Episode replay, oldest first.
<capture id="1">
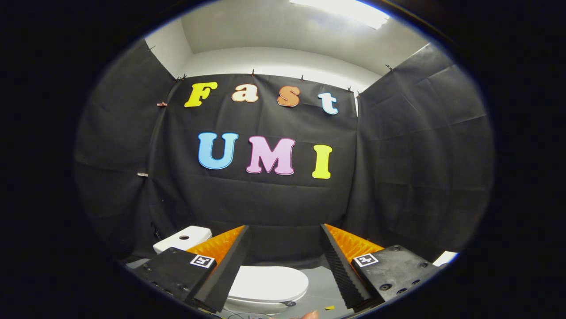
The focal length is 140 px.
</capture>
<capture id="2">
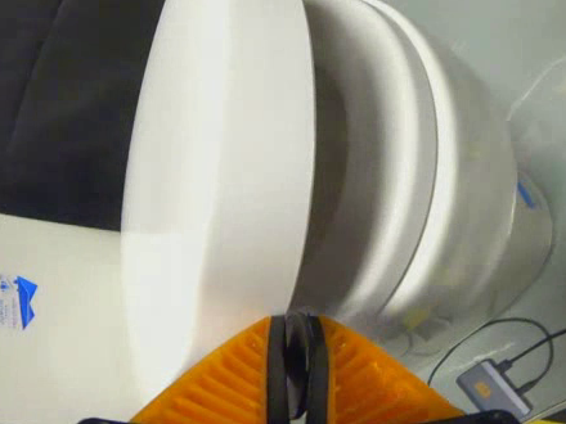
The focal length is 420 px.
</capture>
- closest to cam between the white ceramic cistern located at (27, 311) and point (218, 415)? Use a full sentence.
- Between the white ceramic cistern located at (27, 311) and point (218, 415), the one that comes first in depth is point (218, 415).
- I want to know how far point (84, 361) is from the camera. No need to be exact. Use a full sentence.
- From where the picture was taken, point (84, 361) is about 41 cm away.
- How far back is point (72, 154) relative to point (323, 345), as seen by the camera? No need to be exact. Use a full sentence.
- How much farther point (72, 154) is than point (323, 345) from the camera: 76 cm.
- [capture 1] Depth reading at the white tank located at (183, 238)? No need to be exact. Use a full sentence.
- The distance from the camera to the white tank located at (183, 238) comes out to 45 cm.
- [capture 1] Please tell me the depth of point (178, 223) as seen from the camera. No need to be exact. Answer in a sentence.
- The distance from the camera to point (178, 223) comes out to 89 cm.
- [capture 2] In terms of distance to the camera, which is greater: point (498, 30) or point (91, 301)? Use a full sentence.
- Seen from the camera, of point (498, 30) and point (91, 301) the further one is point (498, 30).
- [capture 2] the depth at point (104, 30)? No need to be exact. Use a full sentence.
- Judging by eye, point (104, 30) is 69 cm from the camera.
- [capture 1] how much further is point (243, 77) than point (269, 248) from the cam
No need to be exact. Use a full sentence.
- The additional distance from the camera to point (243, 77), beyond point (269, 248), is 18 cm.
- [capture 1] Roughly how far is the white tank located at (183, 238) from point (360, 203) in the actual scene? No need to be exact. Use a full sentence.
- From the white tank located at (183, 238) to point (360, 203) it is 127 cm.
